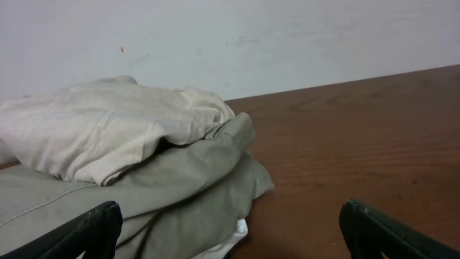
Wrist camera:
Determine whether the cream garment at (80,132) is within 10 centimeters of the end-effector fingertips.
No.
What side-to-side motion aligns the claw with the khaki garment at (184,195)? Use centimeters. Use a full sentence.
The lateral offset of the khaki garment at (184,195) from the gripper fingertips is 3.7 centimeters left.
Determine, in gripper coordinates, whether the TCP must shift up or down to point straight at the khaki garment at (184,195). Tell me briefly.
It's down.
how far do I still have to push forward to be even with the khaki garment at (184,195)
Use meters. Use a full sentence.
Ignoring sideways offset, the khaki garment at (184,195) is ahead of the fingertips along the gripper's axis by 0.072 meters.
